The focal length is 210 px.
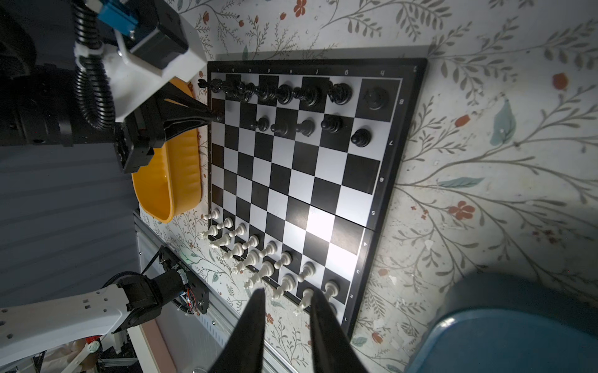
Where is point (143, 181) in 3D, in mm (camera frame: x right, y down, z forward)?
(-312, -1, 451)

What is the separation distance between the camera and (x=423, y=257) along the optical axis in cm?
19.8

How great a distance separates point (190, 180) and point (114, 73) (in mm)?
244

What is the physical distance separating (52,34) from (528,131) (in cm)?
77.9

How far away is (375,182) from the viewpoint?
0.20 m

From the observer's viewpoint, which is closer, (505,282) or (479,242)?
(505,282)

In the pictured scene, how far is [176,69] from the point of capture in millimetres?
161

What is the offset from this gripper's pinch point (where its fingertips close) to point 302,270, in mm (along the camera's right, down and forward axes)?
(19, 51, 163)

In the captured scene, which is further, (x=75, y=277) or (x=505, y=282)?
(x=75, y=277)

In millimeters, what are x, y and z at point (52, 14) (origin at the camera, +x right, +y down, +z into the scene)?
(-494, -331, 437)

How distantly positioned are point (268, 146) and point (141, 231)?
0.62 m

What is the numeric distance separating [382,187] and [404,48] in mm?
114

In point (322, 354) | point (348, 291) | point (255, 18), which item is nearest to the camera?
point (322, 354)

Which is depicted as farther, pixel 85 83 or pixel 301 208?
pixel 301 208

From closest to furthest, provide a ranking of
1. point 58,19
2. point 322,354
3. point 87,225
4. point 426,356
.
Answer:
point 322,354 < point 426,356 < point 58,19 < point 87,225

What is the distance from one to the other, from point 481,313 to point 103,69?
0.910 ft

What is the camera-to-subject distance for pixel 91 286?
2.127 ft

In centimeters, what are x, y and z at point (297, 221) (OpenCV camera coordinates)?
(1.1, 4.6, 26.0)

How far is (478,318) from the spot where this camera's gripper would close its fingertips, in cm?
12.4

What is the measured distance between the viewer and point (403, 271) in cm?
21.1

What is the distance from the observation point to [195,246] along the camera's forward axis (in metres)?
0.47

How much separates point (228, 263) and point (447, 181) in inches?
14.41

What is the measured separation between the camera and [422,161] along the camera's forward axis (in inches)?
7.28

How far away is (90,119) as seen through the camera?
0.16 m

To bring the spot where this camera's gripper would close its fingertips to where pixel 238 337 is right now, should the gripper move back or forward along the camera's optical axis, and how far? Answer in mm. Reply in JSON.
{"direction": "back", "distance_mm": 29}

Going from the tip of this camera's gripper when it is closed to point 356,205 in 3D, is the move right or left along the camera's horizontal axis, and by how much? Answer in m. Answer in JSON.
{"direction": "right", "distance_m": 0.070}

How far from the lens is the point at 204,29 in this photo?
0.32 meters
